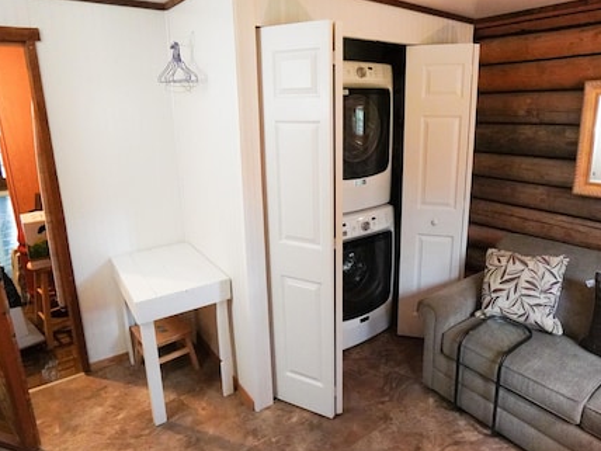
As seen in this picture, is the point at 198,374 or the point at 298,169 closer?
the point at 298,169

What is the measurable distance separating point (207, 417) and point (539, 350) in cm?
183

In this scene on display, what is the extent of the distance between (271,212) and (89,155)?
127 centimetres

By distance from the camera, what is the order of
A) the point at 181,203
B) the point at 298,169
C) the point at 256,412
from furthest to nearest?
1. the point at 181,203
2. the point at 256,412
3. the point at 298,169

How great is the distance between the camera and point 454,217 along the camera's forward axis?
9.02ft

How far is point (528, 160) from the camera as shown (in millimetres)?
2646

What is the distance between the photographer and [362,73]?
2.53 metres

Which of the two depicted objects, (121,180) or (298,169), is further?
(121,180)

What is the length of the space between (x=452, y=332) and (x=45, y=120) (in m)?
2.63

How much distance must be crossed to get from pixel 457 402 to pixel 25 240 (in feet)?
10.6

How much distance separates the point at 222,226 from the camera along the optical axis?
2401 millimetres

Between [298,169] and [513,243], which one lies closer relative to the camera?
[298,169]

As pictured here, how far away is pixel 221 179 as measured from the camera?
230 cm

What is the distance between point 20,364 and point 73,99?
1462 mm

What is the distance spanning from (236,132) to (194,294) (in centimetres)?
91

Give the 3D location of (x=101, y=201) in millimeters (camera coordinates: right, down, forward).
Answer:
(-1245, -157, 2716)

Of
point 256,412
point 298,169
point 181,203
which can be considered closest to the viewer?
point 298,169

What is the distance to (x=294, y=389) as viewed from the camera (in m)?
2.44

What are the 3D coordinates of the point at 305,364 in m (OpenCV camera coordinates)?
(0.03, 0.77, 2.35)

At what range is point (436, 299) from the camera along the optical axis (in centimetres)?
239

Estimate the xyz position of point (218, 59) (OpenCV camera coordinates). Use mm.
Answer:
(-409, -837, 2087)

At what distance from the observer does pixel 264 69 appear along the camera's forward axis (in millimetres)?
2000

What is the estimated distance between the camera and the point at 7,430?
2308 mm
